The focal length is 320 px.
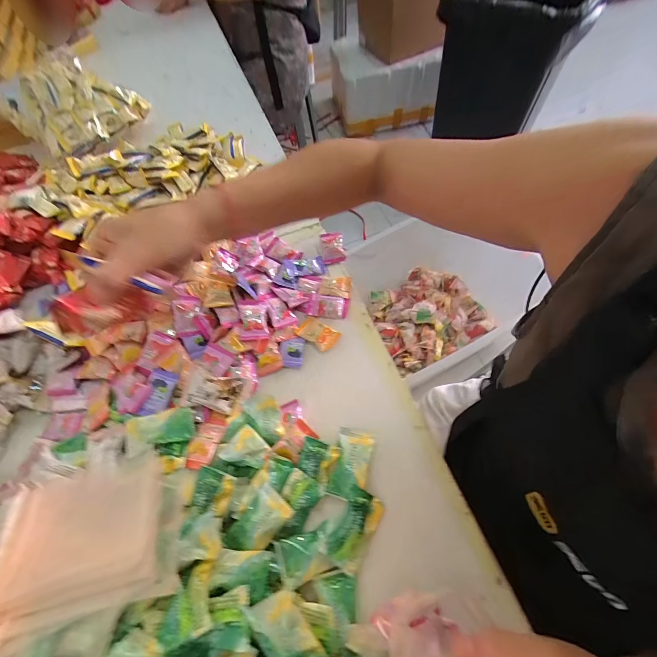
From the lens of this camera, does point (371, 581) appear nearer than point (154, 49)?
Yes

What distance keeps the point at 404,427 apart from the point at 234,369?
214 millimetres

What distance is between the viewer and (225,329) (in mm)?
403

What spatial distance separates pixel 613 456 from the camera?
397mm

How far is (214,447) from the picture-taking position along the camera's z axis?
0.346 m

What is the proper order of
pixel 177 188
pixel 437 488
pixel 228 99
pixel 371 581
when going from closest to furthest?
pixel 371 581, pixel 437 488, pixel 177 188, pixel 228 99

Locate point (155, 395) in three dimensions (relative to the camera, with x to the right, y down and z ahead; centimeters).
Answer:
(-20.2, 7.8, 37.4)

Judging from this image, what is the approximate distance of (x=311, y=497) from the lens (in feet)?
1.090

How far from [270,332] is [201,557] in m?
0.241

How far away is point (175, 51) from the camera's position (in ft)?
2.941

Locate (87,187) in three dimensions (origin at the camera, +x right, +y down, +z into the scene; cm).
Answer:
(-41.4, -24.2, 55.2)

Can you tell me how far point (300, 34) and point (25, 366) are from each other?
4.828ft

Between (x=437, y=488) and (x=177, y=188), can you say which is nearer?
(x=437, y=488)

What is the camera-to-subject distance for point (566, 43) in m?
1.044

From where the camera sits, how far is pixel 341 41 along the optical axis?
5.978 feet

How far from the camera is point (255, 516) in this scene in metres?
0.313

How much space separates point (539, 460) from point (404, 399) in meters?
0.228

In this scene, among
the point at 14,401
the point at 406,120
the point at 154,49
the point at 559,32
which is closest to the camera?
the point at 14,401

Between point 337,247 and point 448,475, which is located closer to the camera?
point 448,475

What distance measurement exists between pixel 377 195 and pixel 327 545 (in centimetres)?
36.9

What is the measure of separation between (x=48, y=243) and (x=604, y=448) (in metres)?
0.830

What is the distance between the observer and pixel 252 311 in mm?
417

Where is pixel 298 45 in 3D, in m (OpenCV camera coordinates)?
(-0.116, -1.110, 1.260)
